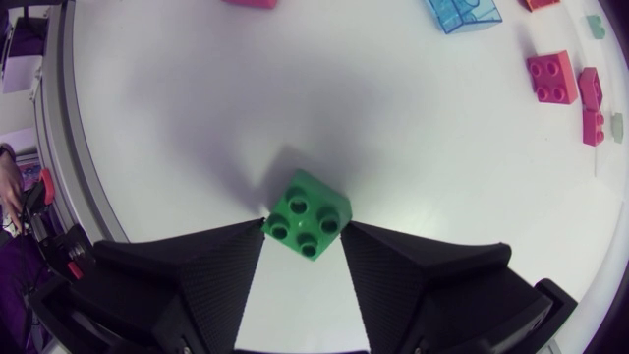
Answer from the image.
* **more distant of the spot at pixel (253, 203) / the spot at pixel (245, 258):** spot at pixel (253, 203)
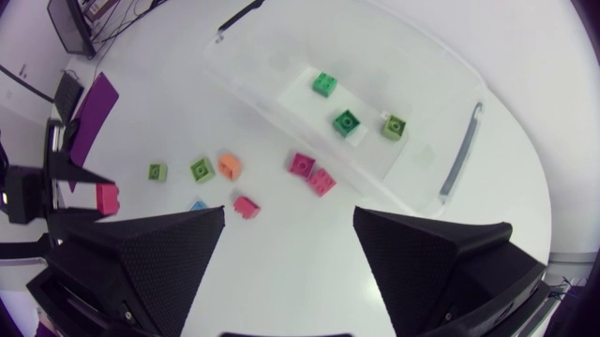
* **more distant of the spot at pixel (253, 128) / the spot at pixel (140, 65):** spot at pixel (140, 65)
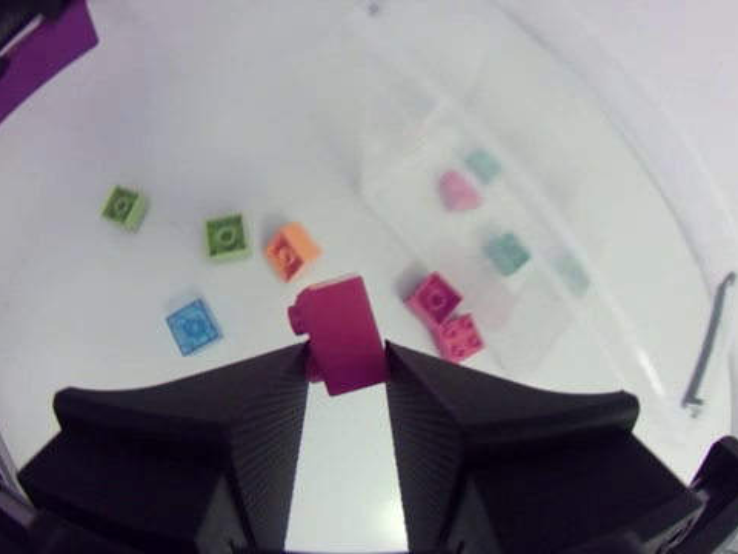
* **more distant of the spot at pixel (608, 385) / the spot at pixel (357, 443):** spot at pixel (608, 385)
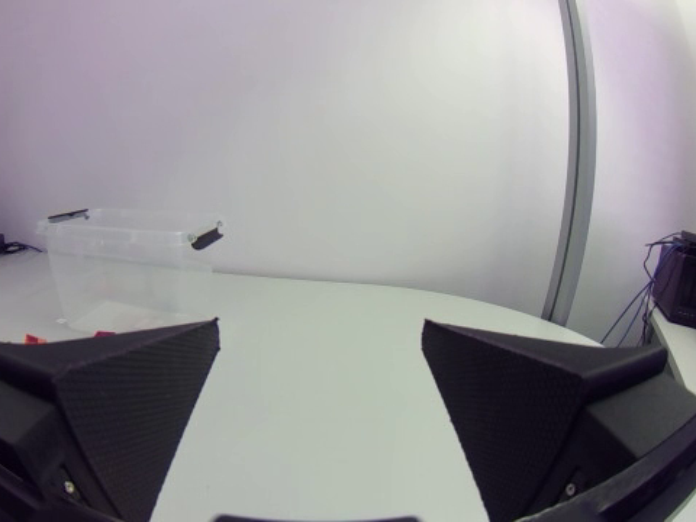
* **more distant of the spot at pixel (77, 238) / the spot at pixel (506, 273):** spot at pixel (506, 273)
